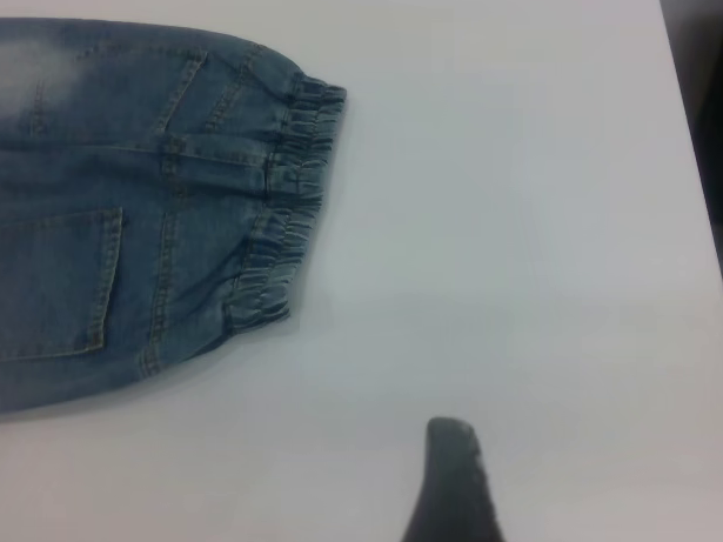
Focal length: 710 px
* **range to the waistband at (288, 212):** 0.520 m
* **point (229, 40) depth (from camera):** 0.603 m
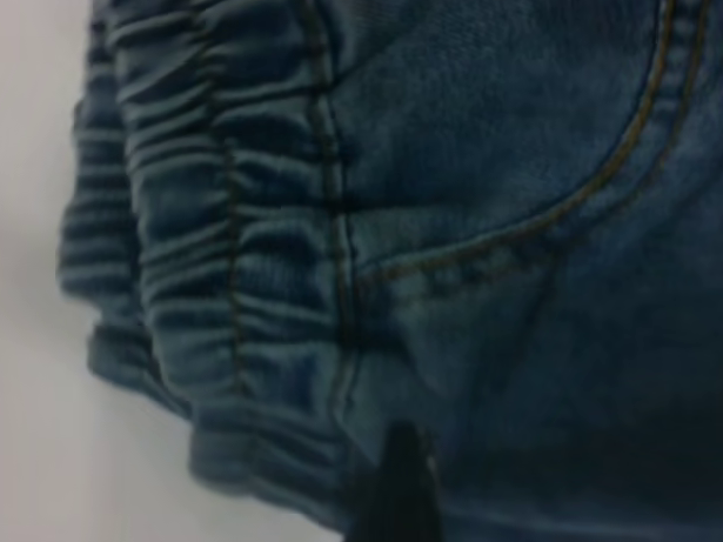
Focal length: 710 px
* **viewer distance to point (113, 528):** 0.263 m
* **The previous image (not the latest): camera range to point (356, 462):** 0.421 m
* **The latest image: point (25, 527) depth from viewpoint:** 0.277 m
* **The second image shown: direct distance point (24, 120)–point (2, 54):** 0.021 m
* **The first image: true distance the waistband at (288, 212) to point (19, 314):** 0.198 m
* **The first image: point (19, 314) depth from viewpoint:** 0.492 m
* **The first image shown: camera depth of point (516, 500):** 0.401 m
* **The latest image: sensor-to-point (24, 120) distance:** 0.229 m
